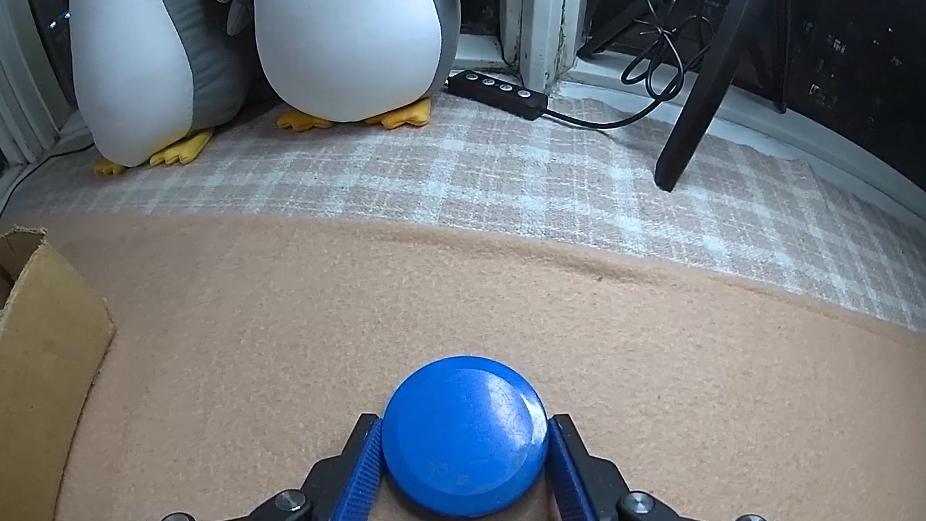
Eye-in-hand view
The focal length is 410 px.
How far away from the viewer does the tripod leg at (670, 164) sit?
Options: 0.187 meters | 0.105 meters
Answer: 0.187 meters
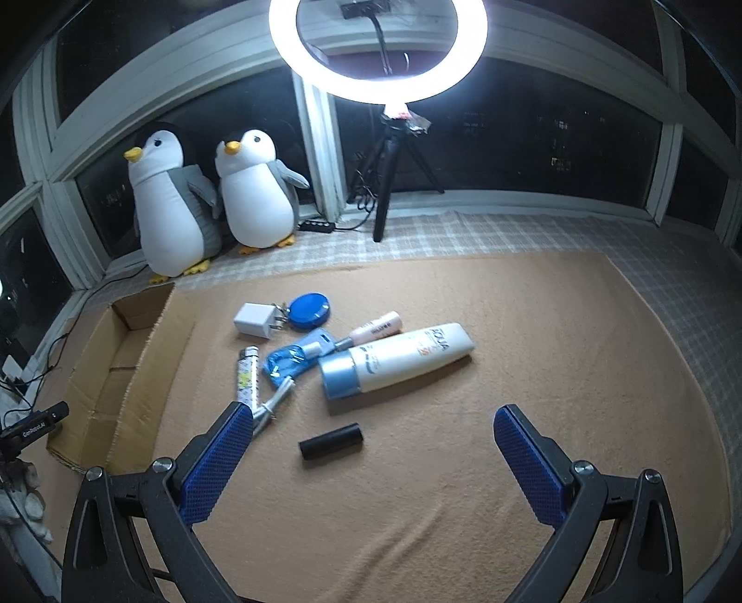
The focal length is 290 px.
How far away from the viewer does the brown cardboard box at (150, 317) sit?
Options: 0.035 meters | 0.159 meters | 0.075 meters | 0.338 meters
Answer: 0.338 meters
